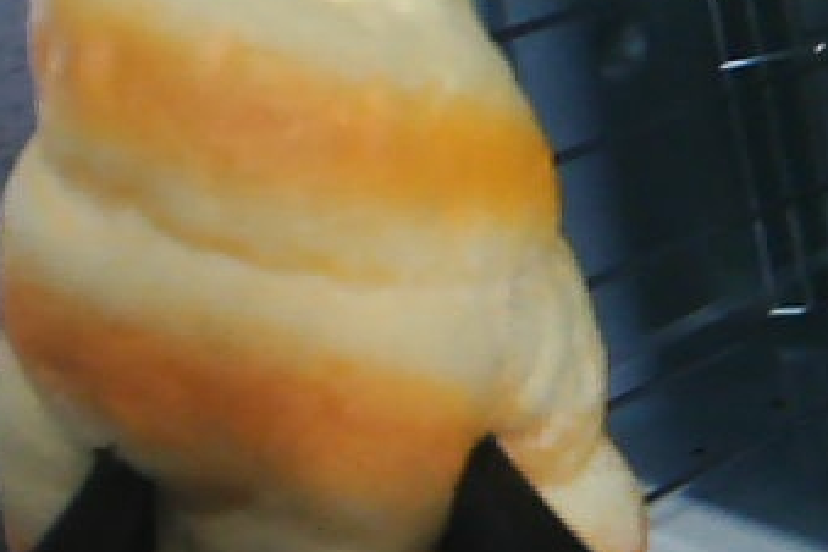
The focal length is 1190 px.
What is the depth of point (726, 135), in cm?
30.4
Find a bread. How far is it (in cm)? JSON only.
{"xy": [289, 279], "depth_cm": 9.7}
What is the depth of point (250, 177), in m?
0.097
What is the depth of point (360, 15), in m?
0.102
